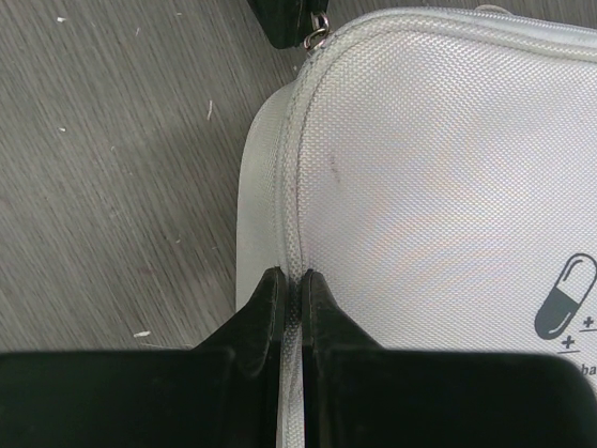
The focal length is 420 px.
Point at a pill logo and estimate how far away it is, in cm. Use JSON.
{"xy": [578, 277], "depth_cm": 17.8}
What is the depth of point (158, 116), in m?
0.209
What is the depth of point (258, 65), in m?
0.218
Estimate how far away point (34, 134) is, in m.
0.196
